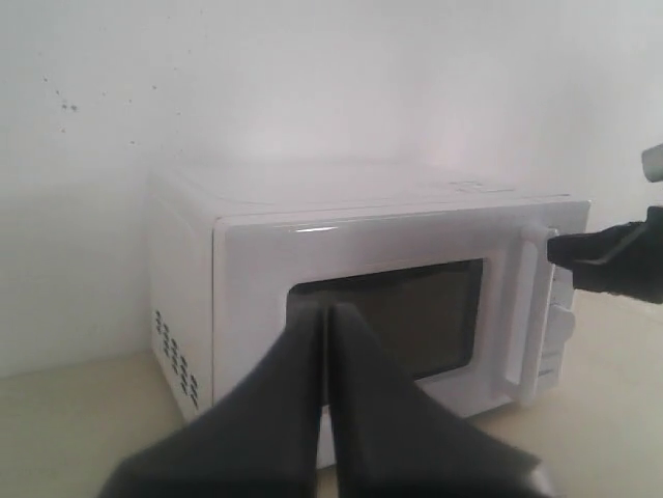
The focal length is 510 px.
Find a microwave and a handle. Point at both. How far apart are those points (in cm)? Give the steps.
Microwave: pixel (433, 249), depth ~ 45.7 cm
Handle: pixel (528, 329), depth ~ 54.1 cm
Difference across the image ~ 14.6 cm
Depth difference = 54.1 - 45.7 = 8.4 cm
Distance = sqrt(difference across the image**2 + depth difference**2) = sqrt(14.6**2 + 8.4**2) = 16.8 cm
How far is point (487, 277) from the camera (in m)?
0.516
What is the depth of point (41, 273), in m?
0.610
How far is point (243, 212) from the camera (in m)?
0.411
